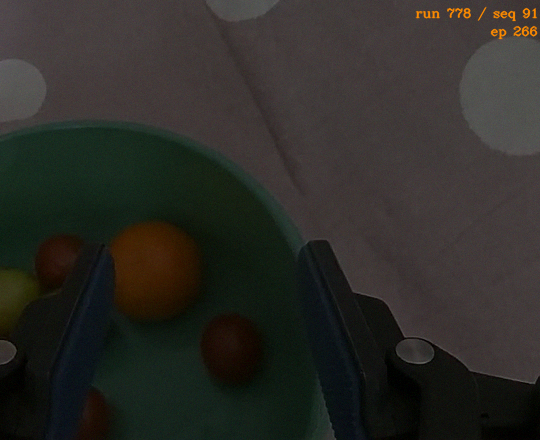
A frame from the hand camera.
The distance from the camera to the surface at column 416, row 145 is 28.7 centimetres.
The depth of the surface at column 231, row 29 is 32.2 centimetres.
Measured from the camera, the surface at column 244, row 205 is 19.5 centimetres away.
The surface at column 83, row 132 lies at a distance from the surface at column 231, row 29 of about 15.1 centimetres.
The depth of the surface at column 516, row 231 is 26.1 centimetres.
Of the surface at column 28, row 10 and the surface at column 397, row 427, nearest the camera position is the surface at column 397, row 427.
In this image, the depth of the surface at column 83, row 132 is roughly 21.3 centimetres.
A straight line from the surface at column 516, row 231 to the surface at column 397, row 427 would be 22.0 centimetres long.
